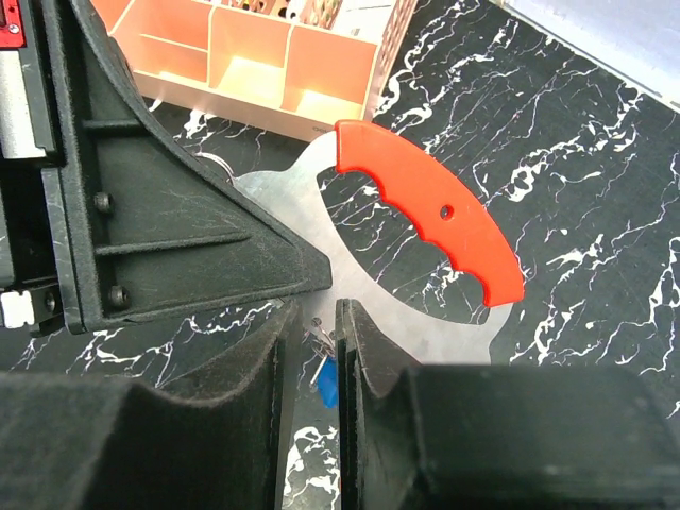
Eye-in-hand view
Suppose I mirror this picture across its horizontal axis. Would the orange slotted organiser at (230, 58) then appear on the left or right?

left

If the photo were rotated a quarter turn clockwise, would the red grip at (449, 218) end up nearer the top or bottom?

bottom

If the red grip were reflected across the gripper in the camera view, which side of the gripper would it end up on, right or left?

left

